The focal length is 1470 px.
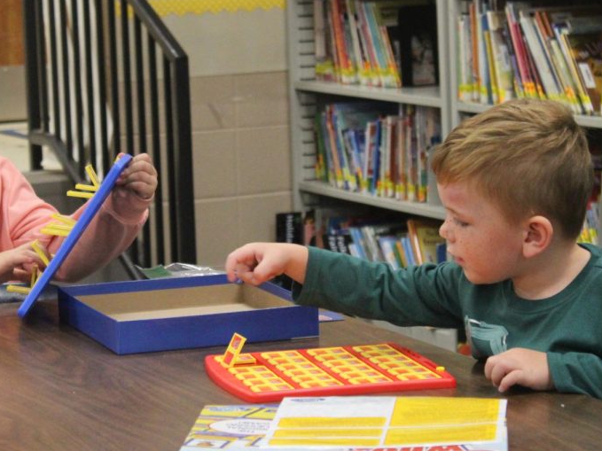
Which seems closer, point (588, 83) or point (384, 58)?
point (588, 83)

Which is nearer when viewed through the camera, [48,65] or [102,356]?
[102,356]

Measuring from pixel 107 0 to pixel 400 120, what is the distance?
39.4 inches

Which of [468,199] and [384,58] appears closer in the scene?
[468,199]

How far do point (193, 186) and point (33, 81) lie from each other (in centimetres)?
60

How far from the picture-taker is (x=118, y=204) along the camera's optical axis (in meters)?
2.29

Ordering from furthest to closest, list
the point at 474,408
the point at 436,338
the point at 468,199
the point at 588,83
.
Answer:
the point at 436,338 > the point at 588,83 > the point at 468,199 > the point at 474,408

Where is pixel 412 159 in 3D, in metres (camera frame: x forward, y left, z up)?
(4.53, -0.34, 0.20)

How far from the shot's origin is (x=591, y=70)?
377 centimetres

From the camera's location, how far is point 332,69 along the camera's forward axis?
15.7ft

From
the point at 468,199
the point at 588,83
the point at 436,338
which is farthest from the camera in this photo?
the point at 436,338

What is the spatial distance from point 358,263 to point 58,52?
275 centimetres

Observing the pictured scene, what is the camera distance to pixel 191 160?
4.12 metres

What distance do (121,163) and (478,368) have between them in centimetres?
59

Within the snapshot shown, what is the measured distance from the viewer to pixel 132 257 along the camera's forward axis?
161 inches

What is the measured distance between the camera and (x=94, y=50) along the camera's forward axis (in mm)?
4829

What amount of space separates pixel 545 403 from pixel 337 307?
429mm

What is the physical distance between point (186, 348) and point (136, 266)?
2006 mm

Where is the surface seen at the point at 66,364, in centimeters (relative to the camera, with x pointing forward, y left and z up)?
(182, 29, -17)

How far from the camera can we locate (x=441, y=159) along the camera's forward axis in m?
1.80

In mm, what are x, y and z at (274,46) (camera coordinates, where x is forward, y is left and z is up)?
(4793, 87, 584)

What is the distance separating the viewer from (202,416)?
149 cm

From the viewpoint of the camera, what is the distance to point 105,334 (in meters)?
1.91
